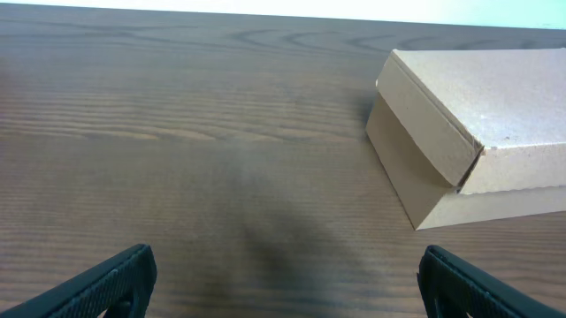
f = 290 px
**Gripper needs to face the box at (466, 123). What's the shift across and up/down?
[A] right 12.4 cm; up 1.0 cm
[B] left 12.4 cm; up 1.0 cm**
A

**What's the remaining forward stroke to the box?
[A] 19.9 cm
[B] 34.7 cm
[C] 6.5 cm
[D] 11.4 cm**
D

